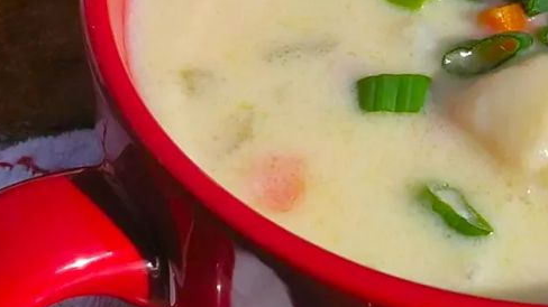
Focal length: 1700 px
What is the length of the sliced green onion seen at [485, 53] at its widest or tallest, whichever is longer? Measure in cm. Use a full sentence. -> The true length of the sliced green onion seen at [485, 53], not its pixel size, is 1.5 cm.
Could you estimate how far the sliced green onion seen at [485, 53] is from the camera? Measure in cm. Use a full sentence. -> The z-distance from the camera to the sliced green onion seen at [485, 53] is 27.2 cm.
